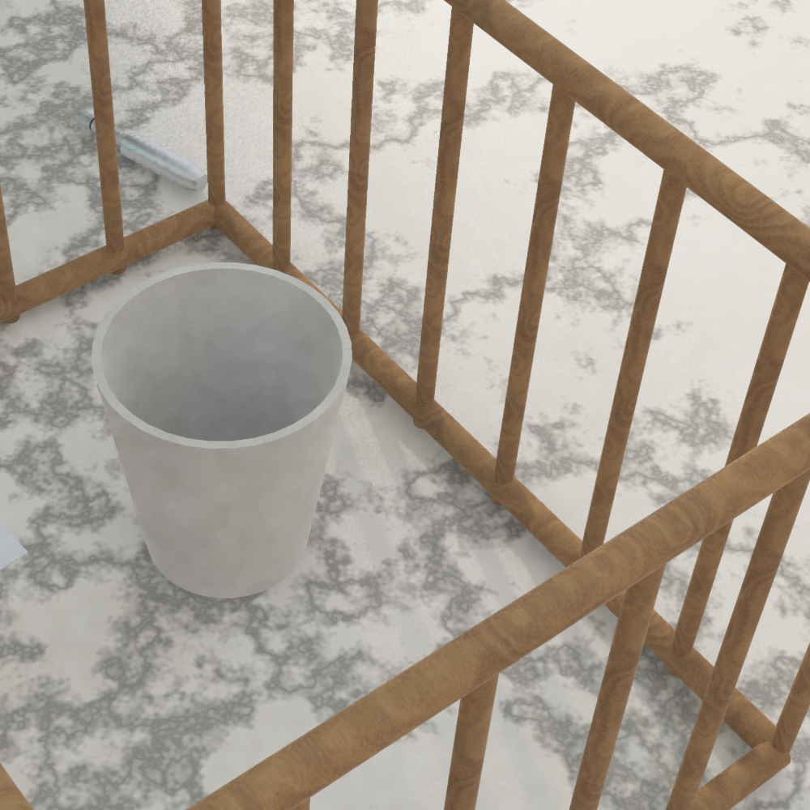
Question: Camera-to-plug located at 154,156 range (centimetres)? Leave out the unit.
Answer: 74

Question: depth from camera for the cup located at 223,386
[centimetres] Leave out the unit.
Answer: 61

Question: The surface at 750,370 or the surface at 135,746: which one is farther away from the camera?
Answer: surface at 750,370

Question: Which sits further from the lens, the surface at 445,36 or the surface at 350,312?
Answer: surface at 445,36

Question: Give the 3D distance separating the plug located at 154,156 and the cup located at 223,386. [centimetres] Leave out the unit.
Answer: 17

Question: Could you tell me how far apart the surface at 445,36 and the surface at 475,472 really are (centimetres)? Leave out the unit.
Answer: 28

